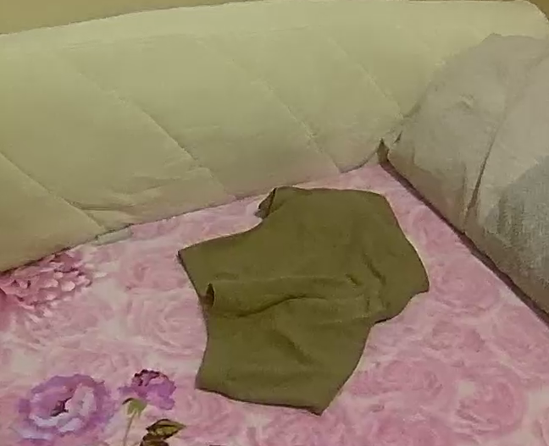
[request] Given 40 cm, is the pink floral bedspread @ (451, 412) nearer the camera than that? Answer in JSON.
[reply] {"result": false}
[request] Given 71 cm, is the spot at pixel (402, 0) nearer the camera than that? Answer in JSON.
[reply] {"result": false}
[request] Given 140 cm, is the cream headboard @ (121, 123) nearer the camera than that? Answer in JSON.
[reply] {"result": true}
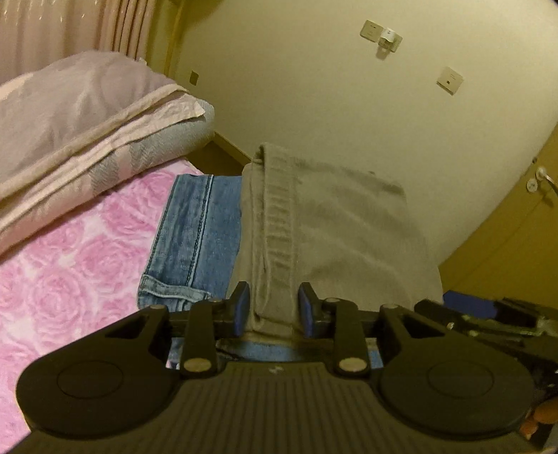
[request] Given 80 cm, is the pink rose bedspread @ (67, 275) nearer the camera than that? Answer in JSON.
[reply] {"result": true}
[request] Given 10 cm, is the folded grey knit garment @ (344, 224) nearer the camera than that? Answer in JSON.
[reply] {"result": false}
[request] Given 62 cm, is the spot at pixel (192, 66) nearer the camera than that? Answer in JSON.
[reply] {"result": false}
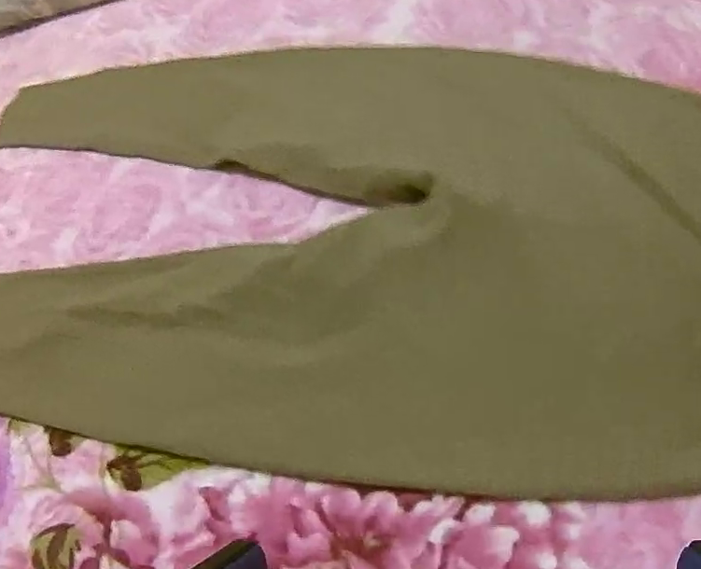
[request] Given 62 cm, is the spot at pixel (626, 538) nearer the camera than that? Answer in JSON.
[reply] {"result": true}
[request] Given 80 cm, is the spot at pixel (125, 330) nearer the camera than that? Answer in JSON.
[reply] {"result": true}
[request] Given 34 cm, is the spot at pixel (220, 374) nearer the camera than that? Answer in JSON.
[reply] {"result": false}
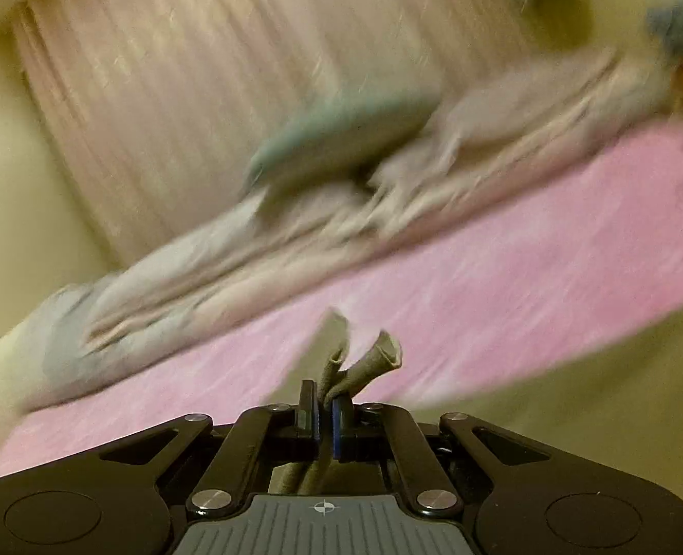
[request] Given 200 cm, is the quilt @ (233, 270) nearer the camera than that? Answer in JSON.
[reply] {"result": true}
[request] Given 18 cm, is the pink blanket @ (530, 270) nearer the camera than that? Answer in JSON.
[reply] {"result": false}
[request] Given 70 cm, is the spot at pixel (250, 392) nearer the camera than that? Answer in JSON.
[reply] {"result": true}
